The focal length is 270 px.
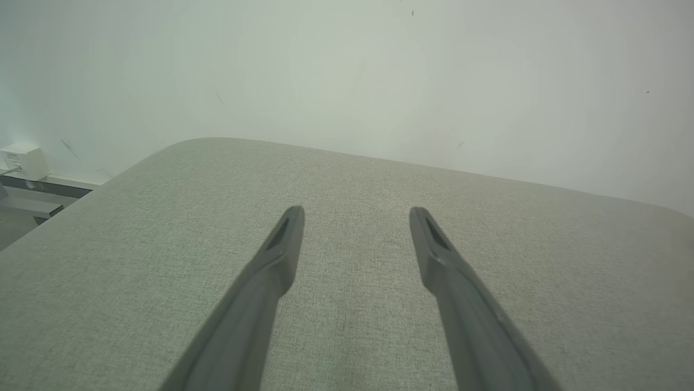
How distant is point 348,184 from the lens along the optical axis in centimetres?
35.4

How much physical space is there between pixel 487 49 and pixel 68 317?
72.7 cm

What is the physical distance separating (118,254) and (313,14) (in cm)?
52.9

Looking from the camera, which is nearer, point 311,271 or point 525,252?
point 311,271

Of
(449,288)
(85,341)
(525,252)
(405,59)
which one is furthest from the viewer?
(405,59)

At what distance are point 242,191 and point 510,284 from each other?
0.304 m

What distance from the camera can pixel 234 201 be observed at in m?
0.298

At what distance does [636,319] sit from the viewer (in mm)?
227

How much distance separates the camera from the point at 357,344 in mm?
186

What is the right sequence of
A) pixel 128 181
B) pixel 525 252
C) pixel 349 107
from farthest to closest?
pixel 349 107
pixel 128 181
pixel 525 252

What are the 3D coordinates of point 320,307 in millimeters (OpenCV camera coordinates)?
(-21, 78, 204)

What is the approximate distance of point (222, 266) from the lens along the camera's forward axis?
8.79 inches

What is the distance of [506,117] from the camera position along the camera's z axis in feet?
1.963

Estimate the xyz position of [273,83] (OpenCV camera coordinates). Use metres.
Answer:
(-0.167, -0.274, 0.580)

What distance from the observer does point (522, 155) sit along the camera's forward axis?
64.5 centimetres

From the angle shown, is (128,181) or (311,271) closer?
(311,271)

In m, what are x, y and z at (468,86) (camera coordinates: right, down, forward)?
(0.263, -0.265, 0.568)

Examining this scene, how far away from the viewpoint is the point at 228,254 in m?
0.234

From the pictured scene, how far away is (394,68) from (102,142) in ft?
2.532

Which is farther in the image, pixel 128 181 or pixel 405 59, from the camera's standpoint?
pixel 405 59

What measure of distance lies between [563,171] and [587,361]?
2.085 feet

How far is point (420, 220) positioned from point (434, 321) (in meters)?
0.144

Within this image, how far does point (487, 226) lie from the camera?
314 mm
